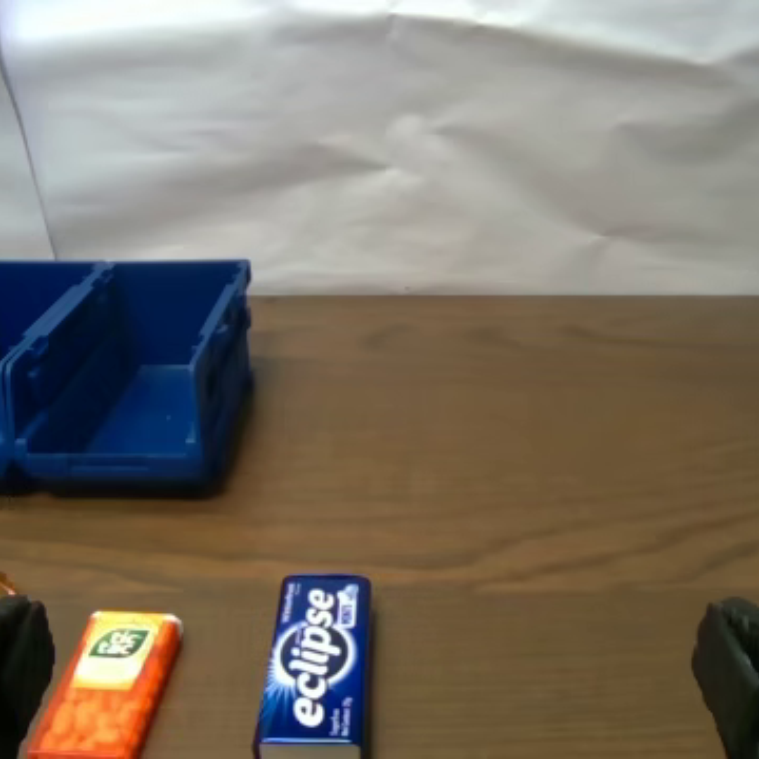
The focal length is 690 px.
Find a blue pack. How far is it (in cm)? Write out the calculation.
Pixel: (313, 709)
Opposite edges: (268, 666), (367, 668)
Apparent size = sqrt((367 - 268)**2 + (668 - 666)**2) = 99 px
Real size ~ 3.7 cm
Distance = focal length * real size / apparent size = 690 * 3.7 / 99 = 25.8 cm
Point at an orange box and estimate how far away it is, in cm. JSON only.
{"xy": [106, 696], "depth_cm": 25.8}
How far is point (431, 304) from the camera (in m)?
0.604
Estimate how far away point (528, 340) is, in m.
0.544
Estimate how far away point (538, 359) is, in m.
0.520
